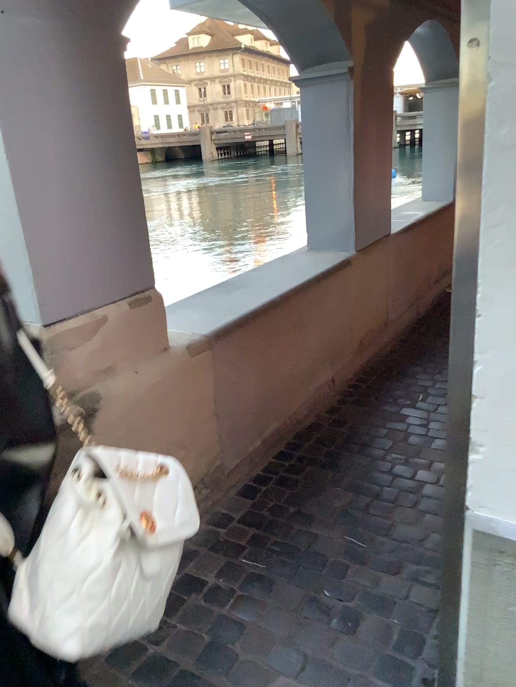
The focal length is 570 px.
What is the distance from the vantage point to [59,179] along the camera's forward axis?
154 centimetres

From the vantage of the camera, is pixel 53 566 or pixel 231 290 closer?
pixel 53 566

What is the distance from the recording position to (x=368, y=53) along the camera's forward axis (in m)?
3.01

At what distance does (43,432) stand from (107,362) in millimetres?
767

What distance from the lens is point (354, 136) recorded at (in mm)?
3059

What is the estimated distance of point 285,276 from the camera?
2818 mm

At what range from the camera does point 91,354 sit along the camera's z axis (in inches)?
66.8

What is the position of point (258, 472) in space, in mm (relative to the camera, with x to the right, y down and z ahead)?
(5, 581, 2436)

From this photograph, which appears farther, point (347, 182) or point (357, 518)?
point (347, 182)

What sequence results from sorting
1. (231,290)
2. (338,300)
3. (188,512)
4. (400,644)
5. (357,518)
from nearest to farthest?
(188,512), (400,644), (357,518), (231,290), (338,300)

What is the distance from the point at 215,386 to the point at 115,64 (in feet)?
3.68

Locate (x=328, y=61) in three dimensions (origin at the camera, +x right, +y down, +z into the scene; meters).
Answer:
(0.37, -1.43, 2.97)

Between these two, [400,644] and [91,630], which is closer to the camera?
[91,630]

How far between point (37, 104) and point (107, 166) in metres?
0.26

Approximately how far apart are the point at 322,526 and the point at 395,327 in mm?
2063

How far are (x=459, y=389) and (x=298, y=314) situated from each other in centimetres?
173

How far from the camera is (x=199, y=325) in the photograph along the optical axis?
87.0 inches

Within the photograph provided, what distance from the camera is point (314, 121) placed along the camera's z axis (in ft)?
10.2

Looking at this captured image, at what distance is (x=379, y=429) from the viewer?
2711 millimetres

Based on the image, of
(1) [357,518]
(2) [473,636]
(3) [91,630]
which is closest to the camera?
(3) [91,630]

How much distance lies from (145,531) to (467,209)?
653mm

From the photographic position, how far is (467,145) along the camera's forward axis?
2.70 feet

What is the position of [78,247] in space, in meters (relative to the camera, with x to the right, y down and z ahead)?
(-0.51, -0.25, 1.62)
